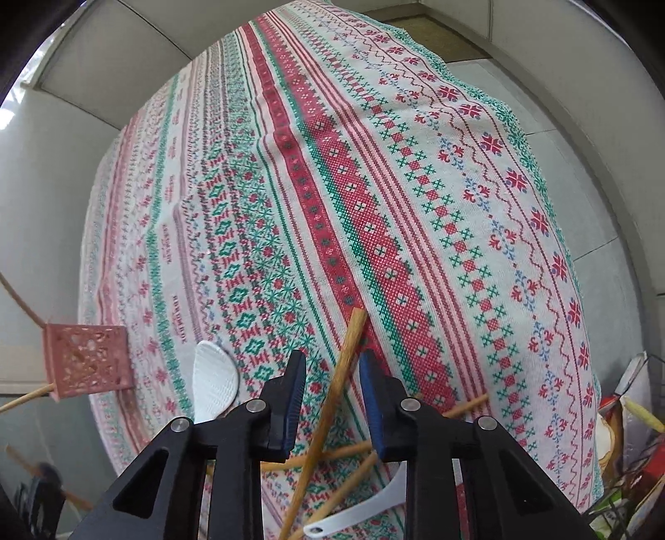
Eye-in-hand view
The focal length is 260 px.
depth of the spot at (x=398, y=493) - 119 millimeters
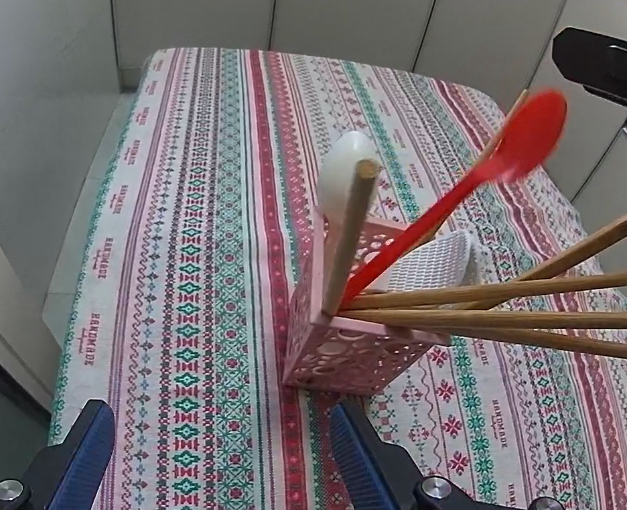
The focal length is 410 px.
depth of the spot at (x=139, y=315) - 276 millimeters
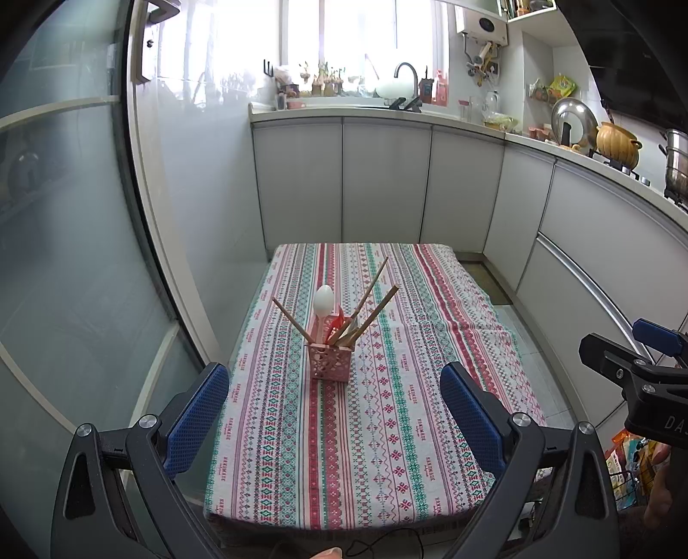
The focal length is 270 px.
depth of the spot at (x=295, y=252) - 834 millimeters
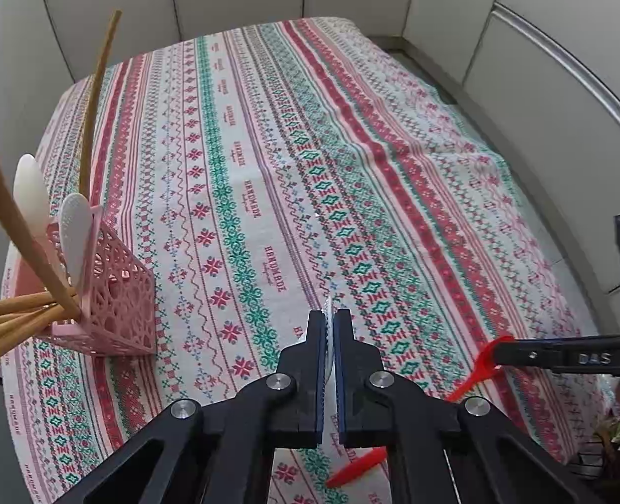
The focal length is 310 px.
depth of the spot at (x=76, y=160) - 311 millimeters
